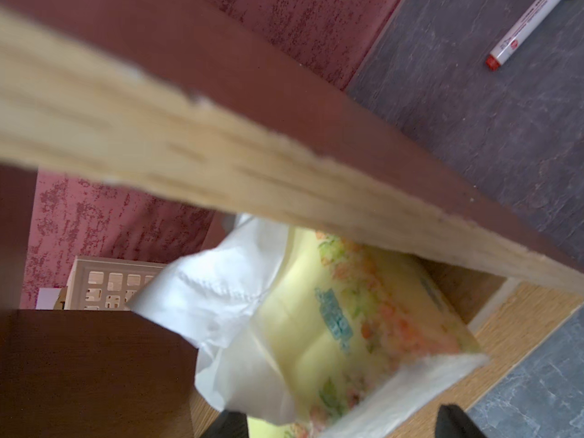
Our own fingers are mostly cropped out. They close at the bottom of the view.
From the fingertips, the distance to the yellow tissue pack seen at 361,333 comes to 3.0 centimeters.
